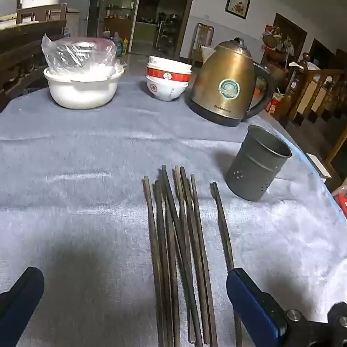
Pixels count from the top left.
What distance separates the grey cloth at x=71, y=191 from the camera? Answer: That's 259 millimetres.
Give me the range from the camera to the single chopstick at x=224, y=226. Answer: Roughly 282 millimetres from the viewpoint.
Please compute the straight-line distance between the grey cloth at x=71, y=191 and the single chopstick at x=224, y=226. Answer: Just about 210 millimetres.
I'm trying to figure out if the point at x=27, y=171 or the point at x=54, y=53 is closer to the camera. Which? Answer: Closer: the point at x=27, y=171
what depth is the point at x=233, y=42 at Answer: 459 millimetres or so.
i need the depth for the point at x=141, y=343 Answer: I'd estimate 151 millimetres.
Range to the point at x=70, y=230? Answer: Estimated at 217 millimetres.
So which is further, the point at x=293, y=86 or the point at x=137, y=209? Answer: The point at x=293, y=86.
